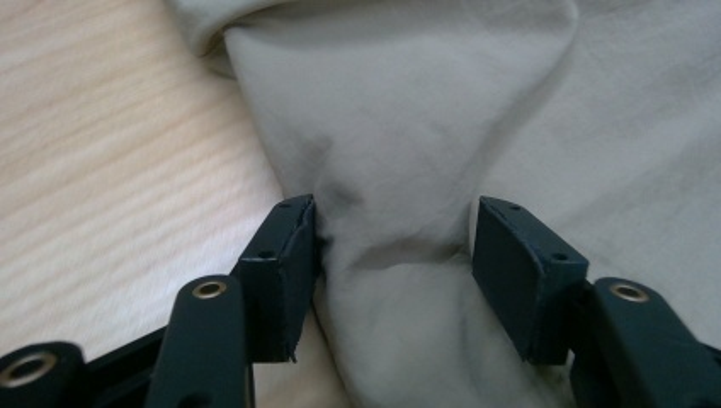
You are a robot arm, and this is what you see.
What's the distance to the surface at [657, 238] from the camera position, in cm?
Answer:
Somewhere near 10.0 cm.
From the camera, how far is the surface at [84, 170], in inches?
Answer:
I'd estimate 4.8 in.
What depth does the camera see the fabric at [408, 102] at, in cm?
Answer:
The depth is 12.5 cm.
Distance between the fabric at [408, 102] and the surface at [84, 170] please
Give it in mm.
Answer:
Just about 112 mm.
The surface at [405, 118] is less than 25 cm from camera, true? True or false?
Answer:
true
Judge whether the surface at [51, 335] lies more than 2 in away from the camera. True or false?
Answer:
true
